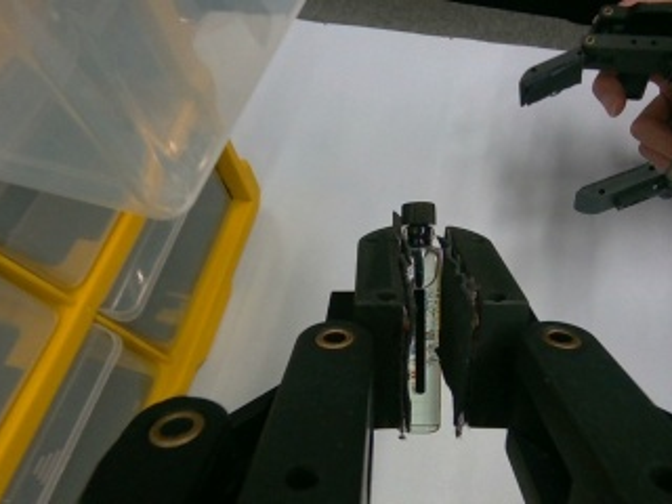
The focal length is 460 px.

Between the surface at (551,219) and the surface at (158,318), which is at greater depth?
surface at (551,219)

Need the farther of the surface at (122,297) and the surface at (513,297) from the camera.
surface at (122,297)

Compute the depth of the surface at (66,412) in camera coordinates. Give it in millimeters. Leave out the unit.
201

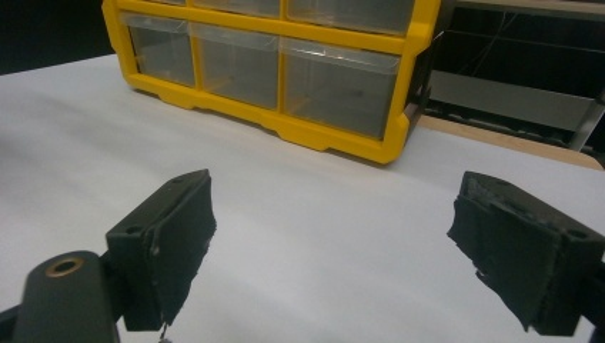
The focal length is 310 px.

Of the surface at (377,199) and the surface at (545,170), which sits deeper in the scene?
surface at (545,170)

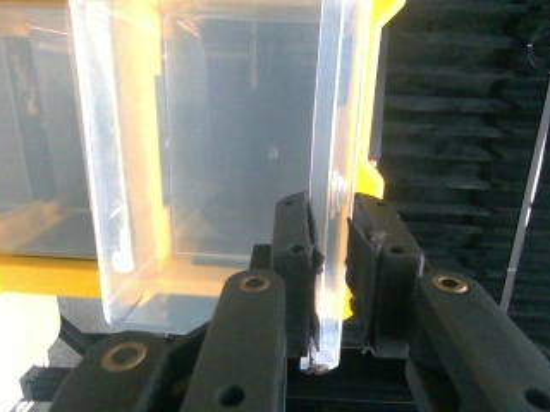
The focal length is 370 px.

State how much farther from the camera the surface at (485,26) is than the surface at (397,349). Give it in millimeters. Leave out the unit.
1694

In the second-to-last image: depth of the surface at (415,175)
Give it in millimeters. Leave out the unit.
302

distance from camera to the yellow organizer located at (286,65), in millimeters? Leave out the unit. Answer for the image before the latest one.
312

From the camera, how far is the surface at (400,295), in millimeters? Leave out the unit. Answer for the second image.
189

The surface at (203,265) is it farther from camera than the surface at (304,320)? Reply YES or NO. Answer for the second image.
YES

